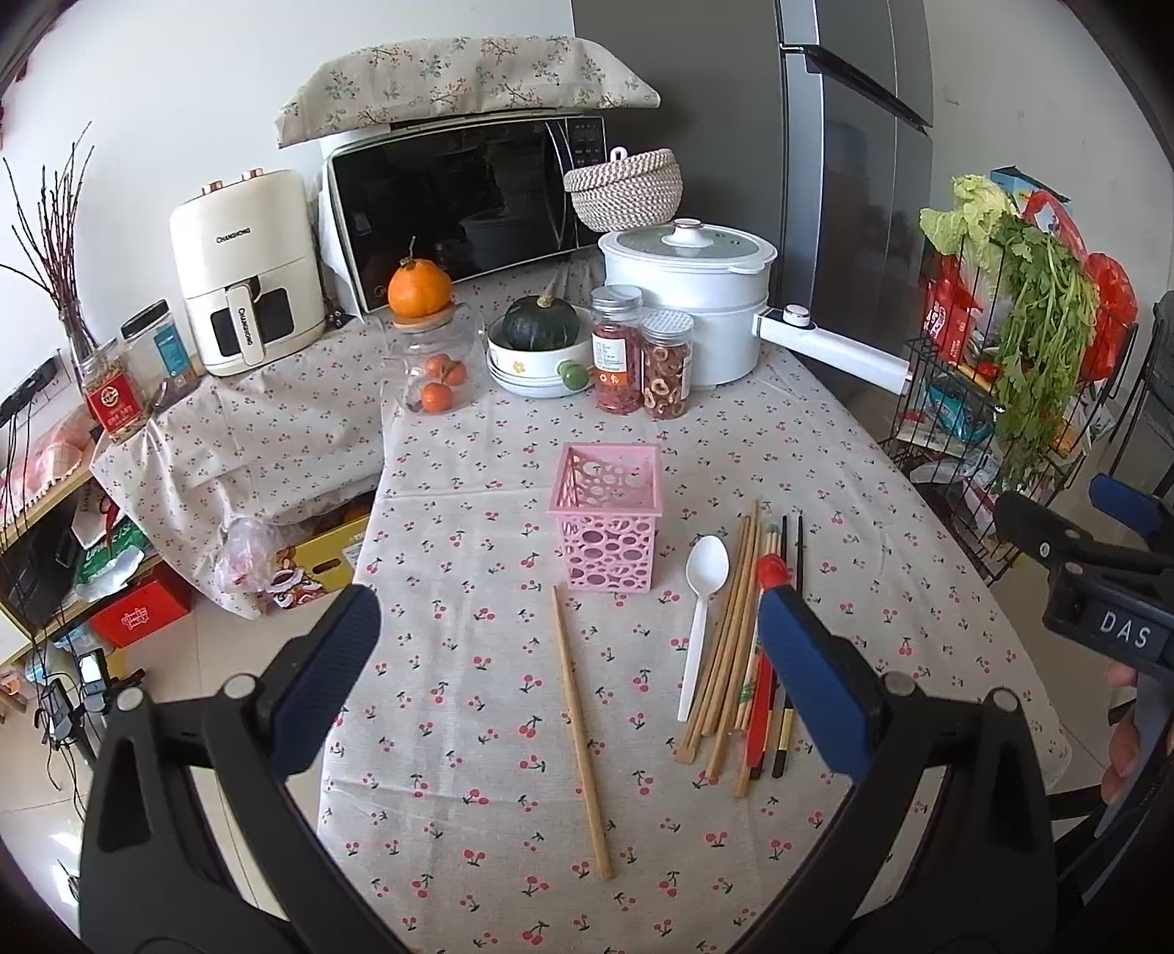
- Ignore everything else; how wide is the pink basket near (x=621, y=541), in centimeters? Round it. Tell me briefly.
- Close to 7cm.
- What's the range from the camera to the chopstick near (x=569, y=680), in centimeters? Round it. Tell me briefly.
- Close to 30cm.
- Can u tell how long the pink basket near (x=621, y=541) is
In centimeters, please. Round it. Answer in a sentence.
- It measures roughly 12cm.
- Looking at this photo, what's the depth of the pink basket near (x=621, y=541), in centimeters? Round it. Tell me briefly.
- About 32cm.
